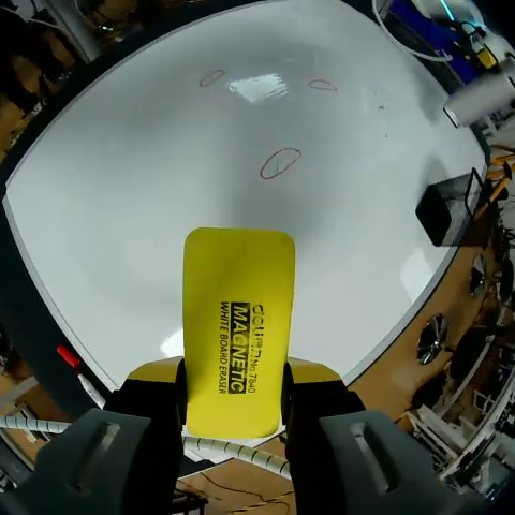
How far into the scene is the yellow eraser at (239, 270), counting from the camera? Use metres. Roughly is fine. Approximately 0.09 m.
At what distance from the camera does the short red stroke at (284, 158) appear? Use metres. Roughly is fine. The depth is 0.23 m.
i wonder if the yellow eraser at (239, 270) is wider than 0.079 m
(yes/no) no
